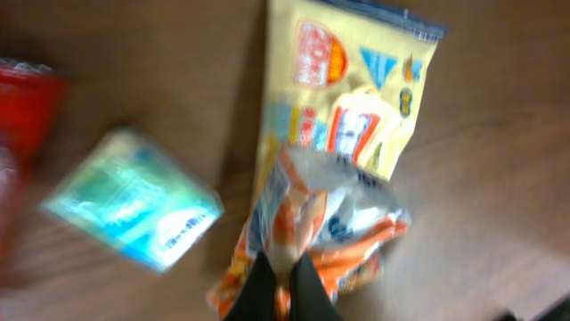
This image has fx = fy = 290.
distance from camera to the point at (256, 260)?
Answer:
approx. 3 in
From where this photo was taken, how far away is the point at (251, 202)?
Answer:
approx. 9 in
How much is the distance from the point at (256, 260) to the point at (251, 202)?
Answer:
approx. 5 in
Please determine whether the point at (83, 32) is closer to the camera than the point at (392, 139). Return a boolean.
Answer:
true
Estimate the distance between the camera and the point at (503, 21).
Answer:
approx. 11 in
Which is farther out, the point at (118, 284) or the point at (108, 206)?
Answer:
the point at (118, 284)
